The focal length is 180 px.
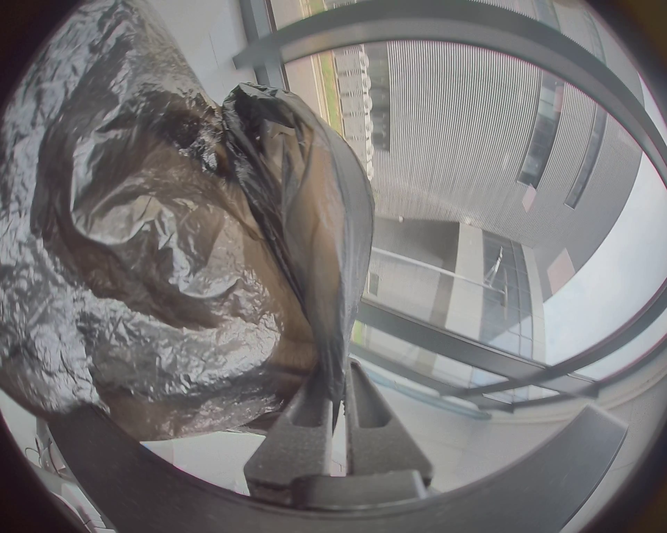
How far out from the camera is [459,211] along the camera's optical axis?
0.562m

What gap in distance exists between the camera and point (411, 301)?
101.3cm

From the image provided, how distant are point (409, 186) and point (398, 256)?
334 millimetres

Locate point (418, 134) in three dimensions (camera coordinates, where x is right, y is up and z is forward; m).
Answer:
(0.267, 0.414, 0.449)

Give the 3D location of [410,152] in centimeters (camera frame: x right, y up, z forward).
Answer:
(25.5, 37.9, 50.6)

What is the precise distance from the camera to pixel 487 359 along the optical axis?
0.918 meters

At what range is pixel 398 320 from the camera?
119.8cm

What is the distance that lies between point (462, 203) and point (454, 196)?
37 mm

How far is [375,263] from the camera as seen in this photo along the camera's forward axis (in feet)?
3.093

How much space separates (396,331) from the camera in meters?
1.163

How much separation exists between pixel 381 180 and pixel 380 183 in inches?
0.63

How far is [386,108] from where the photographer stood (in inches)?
16.86

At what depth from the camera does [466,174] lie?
45.7 cm

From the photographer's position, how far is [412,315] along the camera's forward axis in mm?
1133

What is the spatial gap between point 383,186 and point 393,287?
0.589 m

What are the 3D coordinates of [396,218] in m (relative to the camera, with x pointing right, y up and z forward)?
(0.270, 0.206, 0.723)

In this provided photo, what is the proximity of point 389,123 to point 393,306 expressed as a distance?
102.8 cm

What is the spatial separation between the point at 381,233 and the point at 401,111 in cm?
51.0
